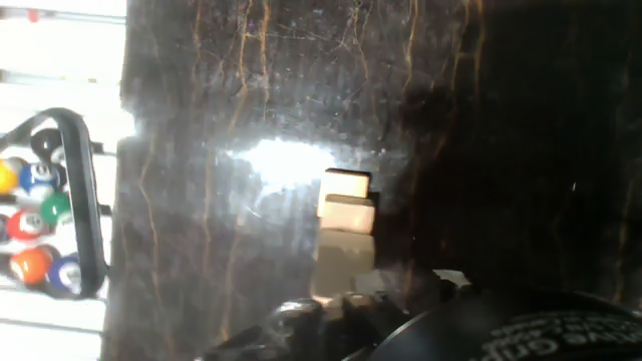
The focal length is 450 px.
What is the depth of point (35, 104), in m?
0.341
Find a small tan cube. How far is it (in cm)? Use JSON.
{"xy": [342, 182], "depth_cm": 32.7}
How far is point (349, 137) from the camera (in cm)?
33.5
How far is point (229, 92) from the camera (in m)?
0.336
